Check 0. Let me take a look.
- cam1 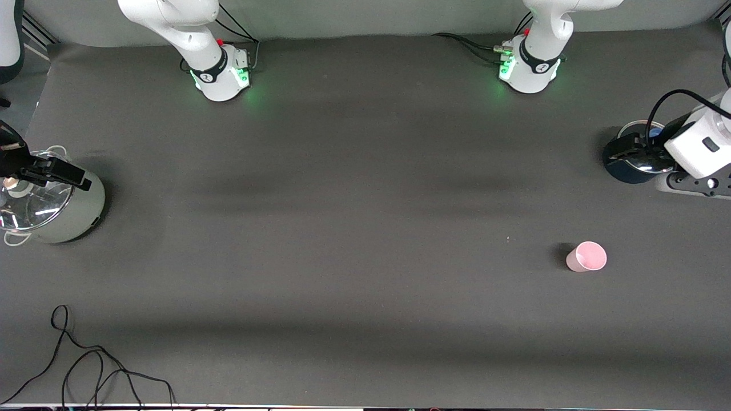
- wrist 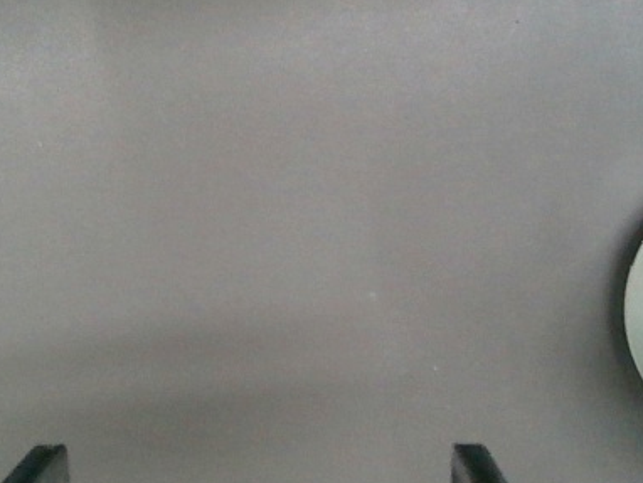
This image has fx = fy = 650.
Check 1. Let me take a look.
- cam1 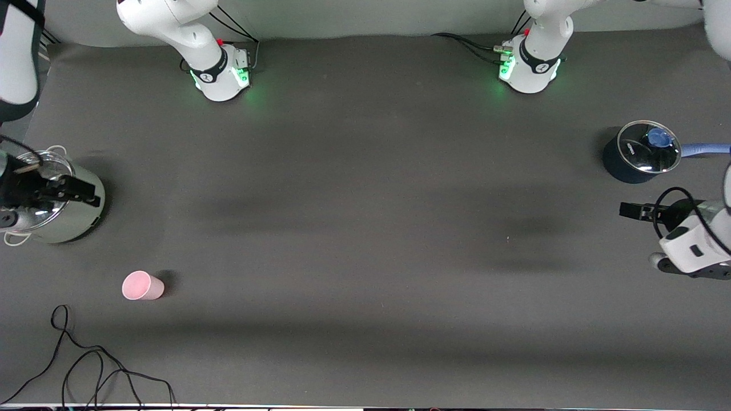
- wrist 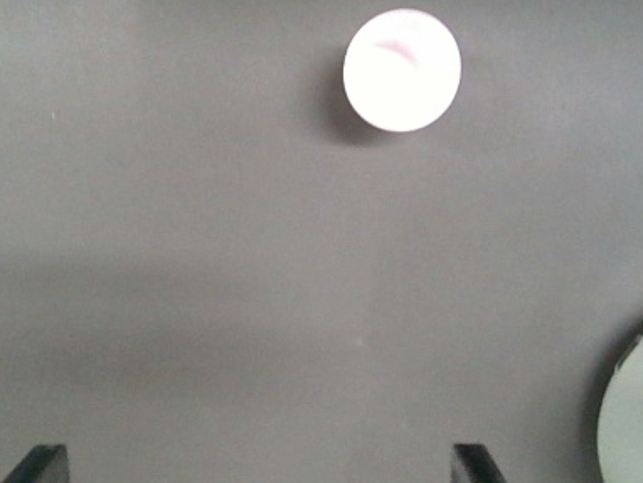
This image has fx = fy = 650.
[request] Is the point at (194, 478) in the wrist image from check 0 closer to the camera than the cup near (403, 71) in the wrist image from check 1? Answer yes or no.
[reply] No
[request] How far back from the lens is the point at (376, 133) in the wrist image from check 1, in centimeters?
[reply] 51.9 cm
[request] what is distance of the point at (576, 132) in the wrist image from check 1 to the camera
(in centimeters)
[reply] 52.5 cm
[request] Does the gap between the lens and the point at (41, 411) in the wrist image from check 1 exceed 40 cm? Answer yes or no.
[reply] Yes
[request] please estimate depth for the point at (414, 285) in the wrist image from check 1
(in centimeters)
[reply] 54.4 cm
